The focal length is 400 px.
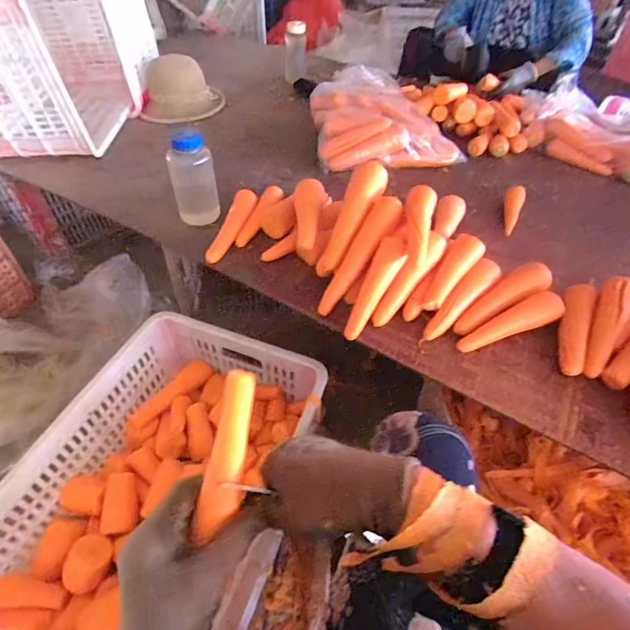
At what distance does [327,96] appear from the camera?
1053mm

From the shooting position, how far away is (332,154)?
959 mm

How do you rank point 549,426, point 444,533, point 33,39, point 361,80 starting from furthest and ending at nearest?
point 361,80 → point 33,39 → point 549,426 → point 444,533

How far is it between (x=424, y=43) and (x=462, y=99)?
55.6 centimetres

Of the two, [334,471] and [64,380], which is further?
[64,380]

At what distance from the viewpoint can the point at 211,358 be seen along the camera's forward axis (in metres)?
0.804

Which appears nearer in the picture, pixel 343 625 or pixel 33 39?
pixel 343 625

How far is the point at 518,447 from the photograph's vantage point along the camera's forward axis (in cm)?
60.7

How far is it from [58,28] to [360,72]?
0.858 m

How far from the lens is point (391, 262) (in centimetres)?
63.1

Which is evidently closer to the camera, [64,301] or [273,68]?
[64,301]

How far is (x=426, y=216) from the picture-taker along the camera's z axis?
655 mm

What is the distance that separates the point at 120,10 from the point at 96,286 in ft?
2.369

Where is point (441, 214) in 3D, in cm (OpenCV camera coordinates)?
(23.4, -18.5, 74.6)

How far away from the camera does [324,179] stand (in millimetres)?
946

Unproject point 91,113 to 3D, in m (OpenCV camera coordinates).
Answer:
(-0.625, -0.565, 1.128)

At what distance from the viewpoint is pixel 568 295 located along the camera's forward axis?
660mm

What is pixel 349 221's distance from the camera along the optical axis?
67.6 cm

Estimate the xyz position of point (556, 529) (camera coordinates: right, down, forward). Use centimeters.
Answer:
(32.9, 29.2, 55.0)

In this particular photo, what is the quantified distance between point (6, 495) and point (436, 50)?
1721 mm

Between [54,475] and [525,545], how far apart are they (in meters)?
0.654

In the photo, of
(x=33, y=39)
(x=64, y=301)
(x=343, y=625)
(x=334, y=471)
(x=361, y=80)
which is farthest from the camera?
(x=361, y=80)

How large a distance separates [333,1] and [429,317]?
2.166 meters
